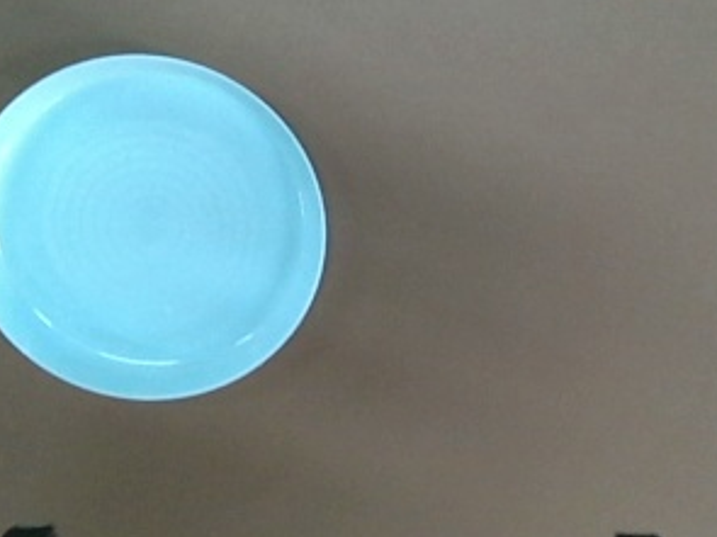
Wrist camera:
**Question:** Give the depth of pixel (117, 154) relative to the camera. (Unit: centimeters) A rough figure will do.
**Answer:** 49 cm.

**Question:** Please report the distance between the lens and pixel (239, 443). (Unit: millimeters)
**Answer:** 553 mm.

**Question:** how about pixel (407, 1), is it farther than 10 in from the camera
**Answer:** Yes.

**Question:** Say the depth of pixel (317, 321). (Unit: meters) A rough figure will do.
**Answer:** 0.53 m.

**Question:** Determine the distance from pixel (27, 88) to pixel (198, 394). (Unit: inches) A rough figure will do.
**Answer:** 7 in.

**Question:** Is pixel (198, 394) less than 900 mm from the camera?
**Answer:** Yes.

